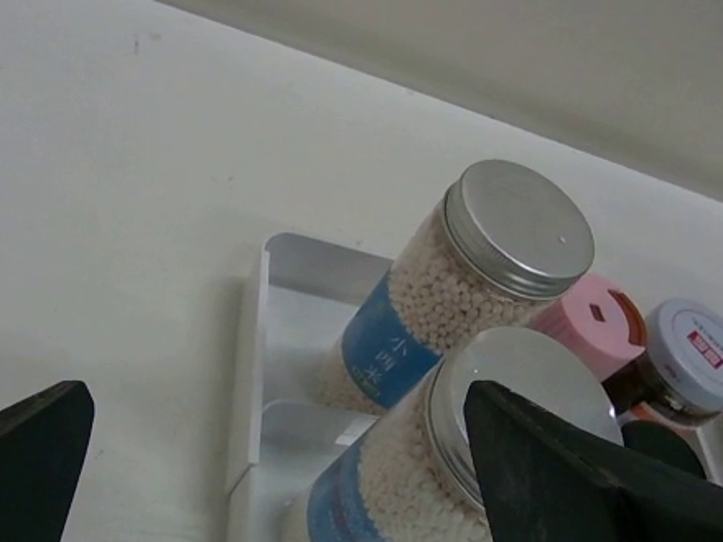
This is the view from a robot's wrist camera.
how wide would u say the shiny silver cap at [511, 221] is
0.05 meters.
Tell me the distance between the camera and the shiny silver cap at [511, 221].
0.23 meters.
